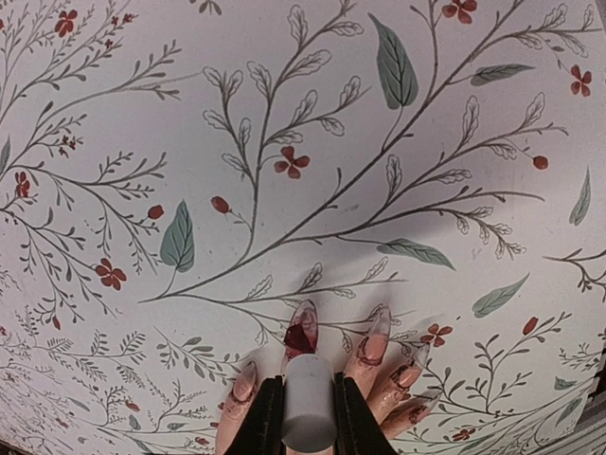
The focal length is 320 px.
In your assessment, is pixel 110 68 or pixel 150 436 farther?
pixel 150 436

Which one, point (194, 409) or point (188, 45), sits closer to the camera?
point (188, 45)

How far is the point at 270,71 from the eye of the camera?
0.105 meters

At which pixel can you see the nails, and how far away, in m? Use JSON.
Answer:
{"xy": [303, 327], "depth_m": 0.131}

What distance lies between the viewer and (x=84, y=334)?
16.3 centimetres

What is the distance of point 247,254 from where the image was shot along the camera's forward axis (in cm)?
13.1

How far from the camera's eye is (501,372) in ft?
0.474

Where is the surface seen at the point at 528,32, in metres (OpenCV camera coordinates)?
(0.086, -0.074, 0.088)

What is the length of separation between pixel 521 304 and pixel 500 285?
20 millimetres

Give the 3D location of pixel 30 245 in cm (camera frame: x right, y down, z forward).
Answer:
(-16.2, 1.2, 14.4)

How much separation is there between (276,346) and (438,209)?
9.6cm

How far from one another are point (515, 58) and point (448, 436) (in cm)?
21.7

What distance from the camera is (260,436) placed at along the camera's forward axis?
0.063 m

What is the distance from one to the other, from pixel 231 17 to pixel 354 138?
2.51 inches

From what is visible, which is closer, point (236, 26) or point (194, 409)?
point (236, 26)

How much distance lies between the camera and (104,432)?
0.212m

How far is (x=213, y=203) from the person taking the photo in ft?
0.407

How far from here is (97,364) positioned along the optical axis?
0.565 feet

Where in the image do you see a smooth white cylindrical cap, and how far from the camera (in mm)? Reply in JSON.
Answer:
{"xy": [310, 399], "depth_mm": 75}
